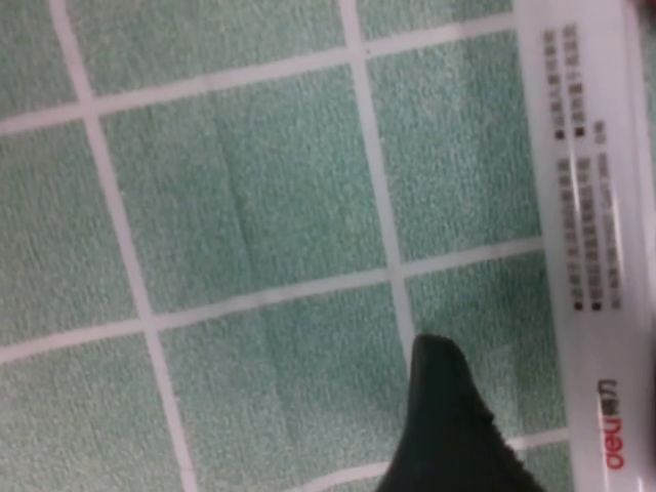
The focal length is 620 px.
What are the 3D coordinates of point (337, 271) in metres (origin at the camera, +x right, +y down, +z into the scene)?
(0.003, 0.003, 0.110)

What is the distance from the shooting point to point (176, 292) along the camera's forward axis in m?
0.110

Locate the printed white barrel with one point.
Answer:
(595,256)

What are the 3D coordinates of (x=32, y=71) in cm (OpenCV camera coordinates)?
(-4.7, -2.9, 10.1)

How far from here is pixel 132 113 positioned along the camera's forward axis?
0.105m

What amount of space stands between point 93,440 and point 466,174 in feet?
0.267

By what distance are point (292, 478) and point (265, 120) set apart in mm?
65

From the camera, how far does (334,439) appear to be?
4.54 inches

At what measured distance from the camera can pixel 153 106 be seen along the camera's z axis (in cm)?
10.5

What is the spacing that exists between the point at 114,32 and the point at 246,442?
0.073 meters

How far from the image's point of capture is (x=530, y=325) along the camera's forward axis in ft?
0.374

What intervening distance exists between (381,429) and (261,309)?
0.032 meters

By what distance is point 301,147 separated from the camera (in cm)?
10.4

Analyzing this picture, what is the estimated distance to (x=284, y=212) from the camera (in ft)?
0.346

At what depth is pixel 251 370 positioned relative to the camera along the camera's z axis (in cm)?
11.0
